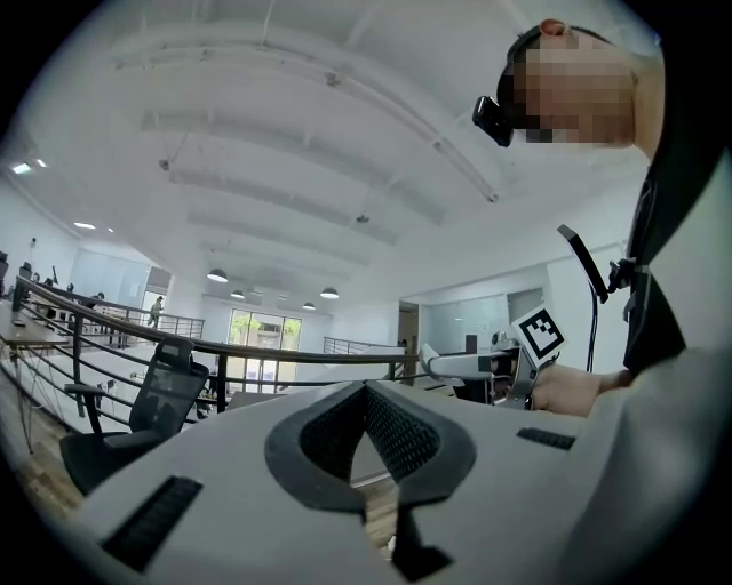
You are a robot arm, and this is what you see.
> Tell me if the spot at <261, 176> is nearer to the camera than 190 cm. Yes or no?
No.
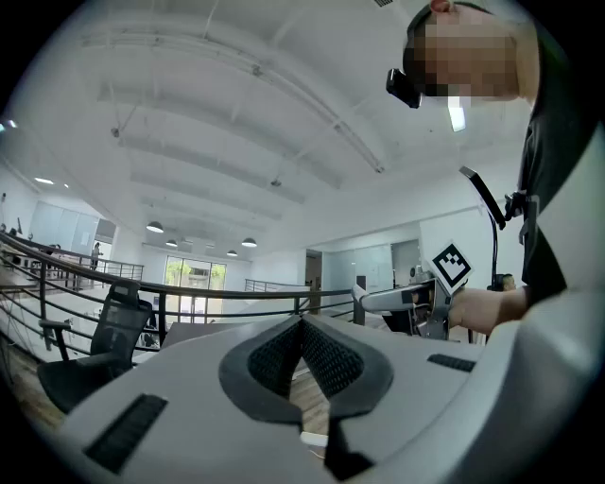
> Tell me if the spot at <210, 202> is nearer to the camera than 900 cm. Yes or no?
Yes.
